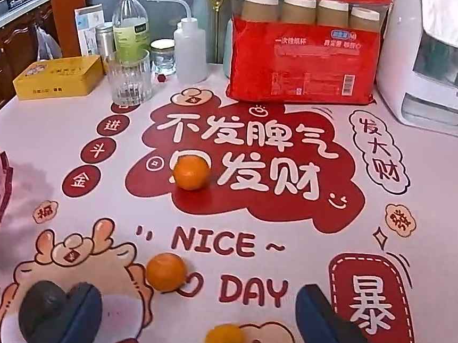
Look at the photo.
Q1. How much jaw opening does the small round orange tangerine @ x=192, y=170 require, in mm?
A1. Approximately 45 mm.

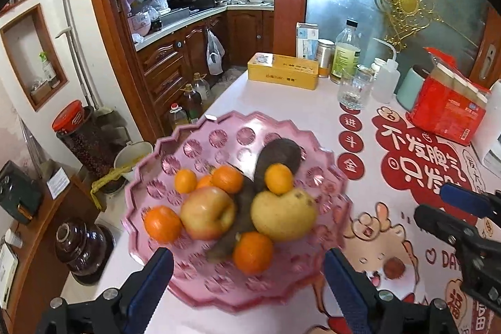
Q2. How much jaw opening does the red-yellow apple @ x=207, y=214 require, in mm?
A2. Approximately 63 mm.

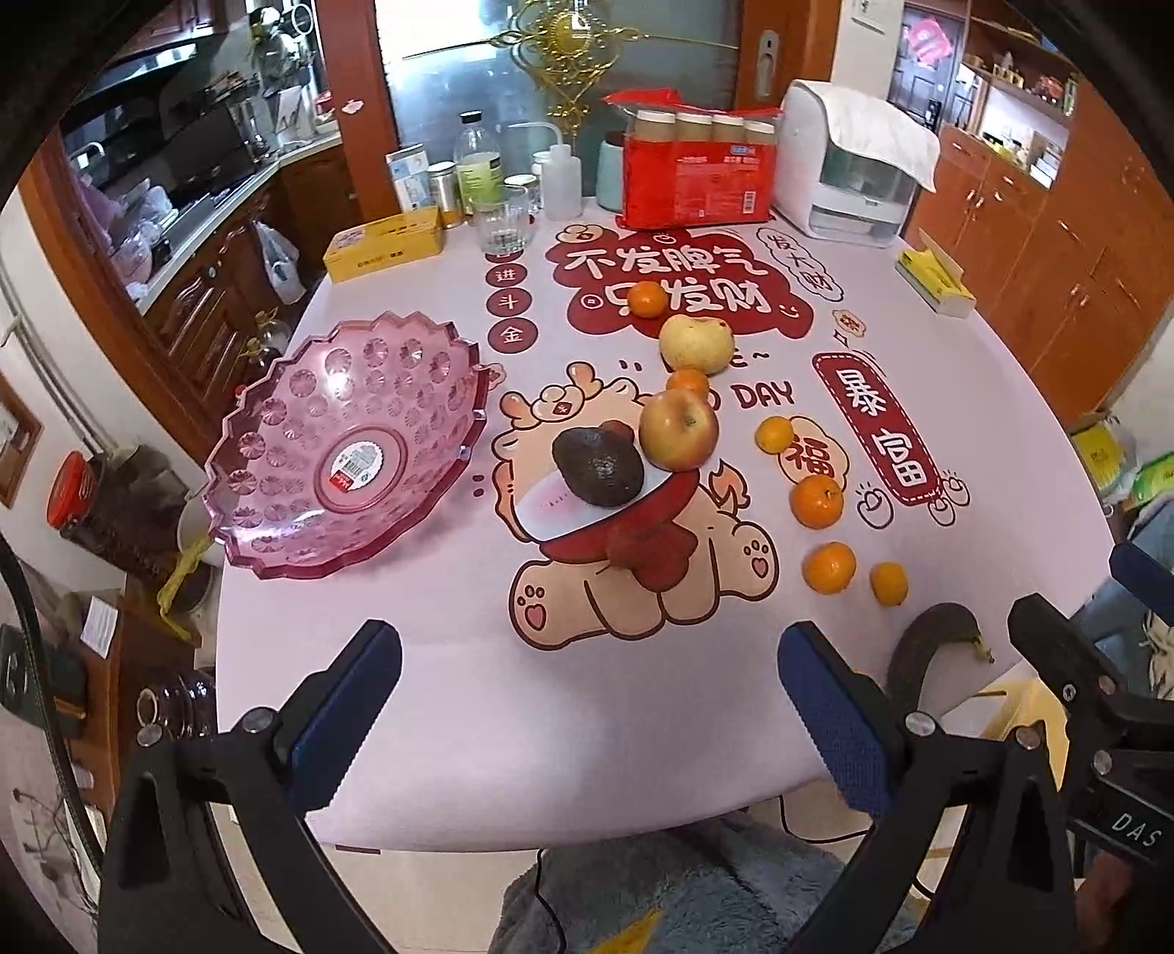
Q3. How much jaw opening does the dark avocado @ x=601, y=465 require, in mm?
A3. Approximately 58 mm.

